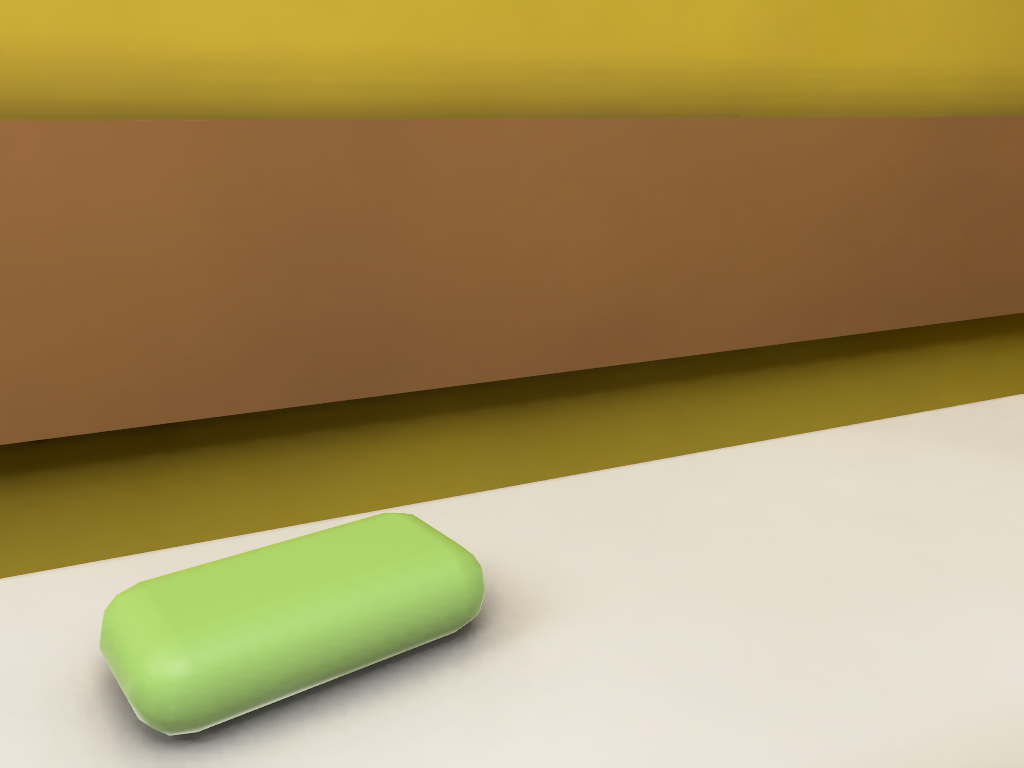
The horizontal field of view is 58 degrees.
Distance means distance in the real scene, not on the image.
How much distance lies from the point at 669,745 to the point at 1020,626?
12.9cm

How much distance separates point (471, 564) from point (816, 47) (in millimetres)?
508

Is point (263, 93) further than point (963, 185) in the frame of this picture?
No

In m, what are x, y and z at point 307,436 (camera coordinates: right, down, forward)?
(-0.122, 0.031, 0.548)

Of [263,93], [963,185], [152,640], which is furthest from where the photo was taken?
[963,185]

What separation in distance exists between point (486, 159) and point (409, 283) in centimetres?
8.1

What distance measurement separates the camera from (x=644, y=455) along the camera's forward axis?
25.88 inches

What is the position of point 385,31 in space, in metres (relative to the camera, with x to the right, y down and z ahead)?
(-0.070, -0.195, 0.507)

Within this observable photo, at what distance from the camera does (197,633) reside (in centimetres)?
22.9

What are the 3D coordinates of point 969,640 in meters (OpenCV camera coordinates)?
(0.137, 0.077, 0.274)

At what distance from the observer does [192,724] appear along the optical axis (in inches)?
8.86

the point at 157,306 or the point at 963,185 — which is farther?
the point at 963,185

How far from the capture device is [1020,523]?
352 millimetres

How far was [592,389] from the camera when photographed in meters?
0.624

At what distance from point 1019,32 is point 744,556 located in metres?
0.590

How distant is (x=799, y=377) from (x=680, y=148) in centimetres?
23.0

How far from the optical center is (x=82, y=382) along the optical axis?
17.73 inches

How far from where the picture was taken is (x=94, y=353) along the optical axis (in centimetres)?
44.9

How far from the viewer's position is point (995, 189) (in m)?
0.681

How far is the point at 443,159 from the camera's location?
0.498m

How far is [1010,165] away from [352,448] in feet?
1.718

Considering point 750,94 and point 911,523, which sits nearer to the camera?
point 911,523

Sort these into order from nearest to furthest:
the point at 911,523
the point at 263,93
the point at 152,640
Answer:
the point at 152,640 → the point at 911,523 → the point at 263,93
